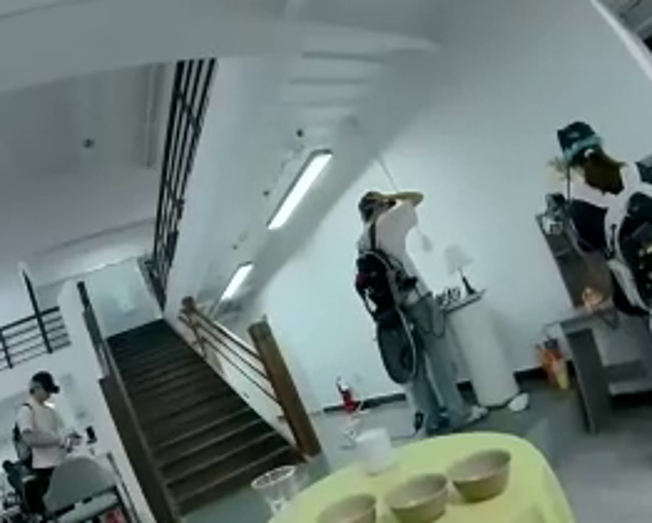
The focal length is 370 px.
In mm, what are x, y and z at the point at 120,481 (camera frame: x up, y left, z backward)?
(-1604, 1554, -2231)

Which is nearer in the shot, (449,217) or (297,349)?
(449,217)

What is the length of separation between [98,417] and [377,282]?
7.622 ft

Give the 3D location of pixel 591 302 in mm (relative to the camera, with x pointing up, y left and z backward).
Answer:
(-157, -1588, -2096)

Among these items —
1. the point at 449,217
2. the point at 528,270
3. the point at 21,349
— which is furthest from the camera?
the point at 21,349

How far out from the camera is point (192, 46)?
5.844 feet

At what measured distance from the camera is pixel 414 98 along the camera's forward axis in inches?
117.48

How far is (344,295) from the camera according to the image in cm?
434.0

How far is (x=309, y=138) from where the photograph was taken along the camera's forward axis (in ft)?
11.701

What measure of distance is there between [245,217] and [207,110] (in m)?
1.670

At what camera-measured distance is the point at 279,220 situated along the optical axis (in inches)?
158.09

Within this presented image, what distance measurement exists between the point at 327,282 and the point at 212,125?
231.0cm

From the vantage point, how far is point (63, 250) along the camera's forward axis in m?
6.589

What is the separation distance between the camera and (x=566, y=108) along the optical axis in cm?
212.9

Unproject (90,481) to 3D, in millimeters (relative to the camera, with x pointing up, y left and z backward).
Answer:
(-1274, 1432, -1730)

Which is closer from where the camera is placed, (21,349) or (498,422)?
(498,422)

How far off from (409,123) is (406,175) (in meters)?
0.414

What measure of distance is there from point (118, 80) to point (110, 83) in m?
0.113

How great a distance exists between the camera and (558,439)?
5.894ft

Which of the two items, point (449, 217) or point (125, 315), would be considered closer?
point (449, 217)

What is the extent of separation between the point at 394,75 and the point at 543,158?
136.2 centimetres

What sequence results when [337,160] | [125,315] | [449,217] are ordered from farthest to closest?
1. [125,315]
2. [337,160]
3. [449,217]

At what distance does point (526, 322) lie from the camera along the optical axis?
2.552 meters
